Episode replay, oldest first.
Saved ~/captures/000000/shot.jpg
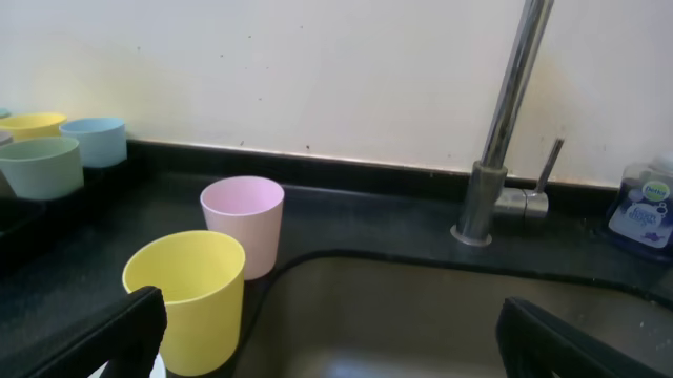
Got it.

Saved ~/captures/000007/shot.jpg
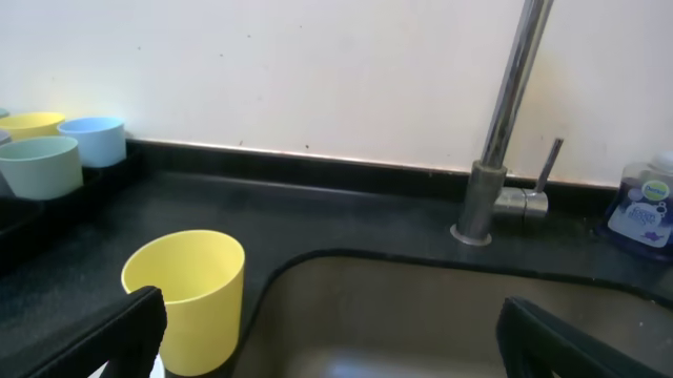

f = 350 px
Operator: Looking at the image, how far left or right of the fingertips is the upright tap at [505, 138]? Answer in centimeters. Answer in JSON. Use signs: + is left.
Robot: {"left_cm": -17.4}
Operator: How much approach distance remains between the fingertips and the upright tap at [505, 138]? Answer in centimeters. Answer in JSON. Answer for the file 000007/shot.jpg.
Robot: {"result_cm": 27.5}
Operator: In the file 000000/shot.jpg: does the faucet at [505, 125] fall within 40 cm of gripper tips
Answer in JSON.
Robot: {"result": true}
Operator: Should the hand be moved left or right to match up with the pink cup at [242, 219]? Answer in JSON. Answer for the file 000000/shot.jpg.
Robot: {"result": "left"}
